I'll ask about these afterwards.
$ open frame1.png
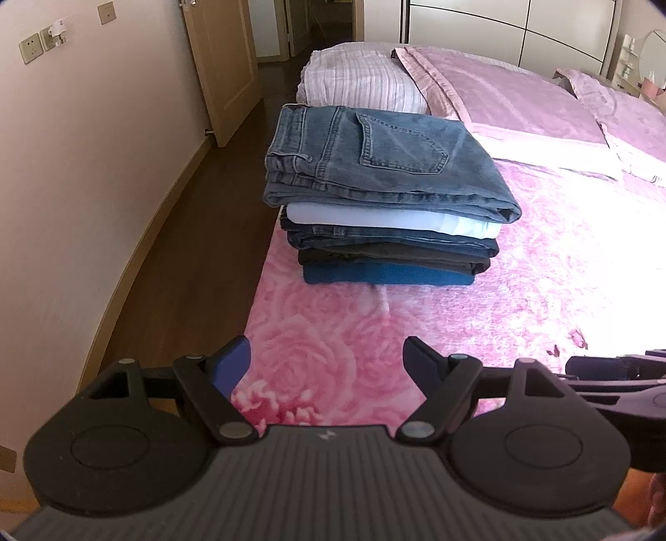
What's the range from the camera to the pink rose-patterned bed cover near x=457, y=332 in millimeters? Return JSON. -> {"result_mm": 429}
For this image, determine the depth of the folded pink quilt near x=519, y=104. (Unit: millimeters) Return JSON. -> {"result_mm": 655}
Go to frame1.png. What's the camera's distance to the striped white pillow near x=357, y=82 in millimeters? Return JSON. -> {"result_mm": 711}
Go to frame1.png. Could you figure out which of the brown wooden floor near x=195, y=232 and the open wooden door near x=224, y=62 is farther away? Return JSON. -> {"result": "open wooden door"}
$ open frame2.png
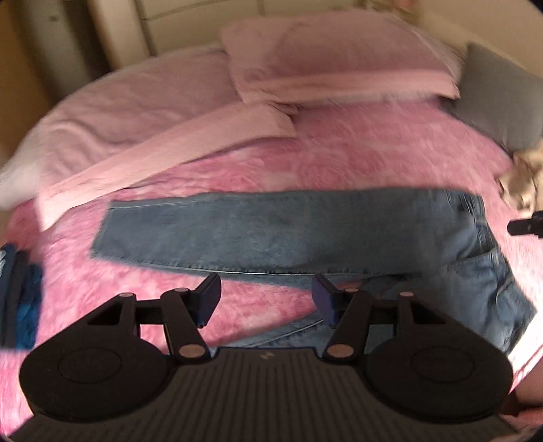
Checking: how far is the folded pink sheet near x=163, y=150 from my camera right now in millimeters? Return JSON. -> {"result_mm": 555}
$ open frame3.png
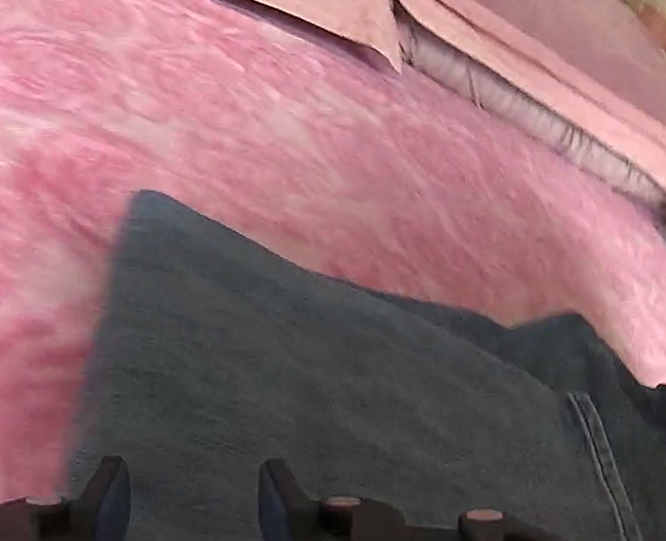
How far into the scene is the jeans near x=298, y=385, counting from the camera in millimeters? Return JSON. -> {"result_mm": 263}
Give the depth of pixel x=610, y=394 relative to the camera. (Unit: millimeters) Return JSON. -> {"result_mm": 423}
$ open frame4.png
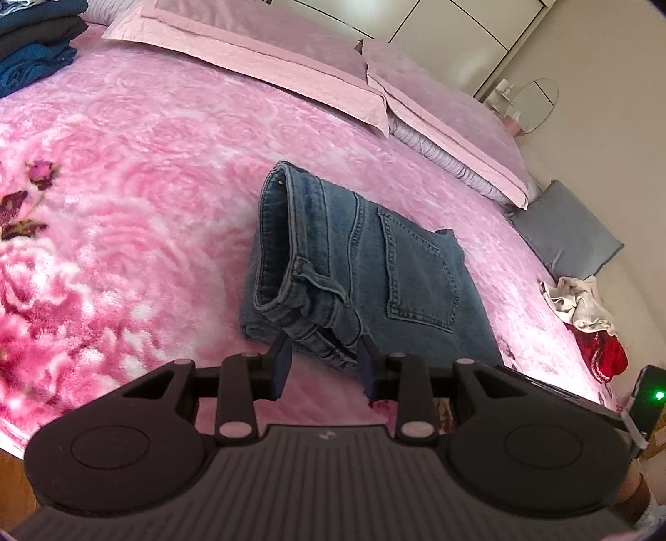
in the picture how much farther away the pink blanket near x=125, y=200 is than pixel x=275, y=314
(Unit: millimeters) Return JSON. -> {"result_mm": 40}
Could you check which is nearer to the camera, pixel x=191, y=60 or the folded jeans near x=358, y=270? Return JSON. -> {"result": "folded jeans near x=358, y=270"}
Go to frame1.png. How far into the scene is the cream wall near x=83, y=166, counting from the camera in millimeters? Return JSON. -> {"result_mm": 847}
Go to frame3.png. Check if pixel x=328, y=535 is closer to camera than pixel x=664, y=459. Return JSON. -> {"result": true}
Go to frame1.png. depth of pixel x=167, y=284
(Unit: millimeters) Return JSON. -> {"result_mm": 1197}
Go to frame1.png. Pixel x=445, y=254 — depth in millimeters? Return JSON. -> {"result_mm": 407}
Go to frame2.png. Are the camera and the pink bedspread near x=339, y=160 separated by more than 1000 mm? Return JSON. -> {"result": false}
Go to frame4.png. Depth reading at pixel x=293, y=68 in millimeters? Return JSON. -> {"result_mm": 611}
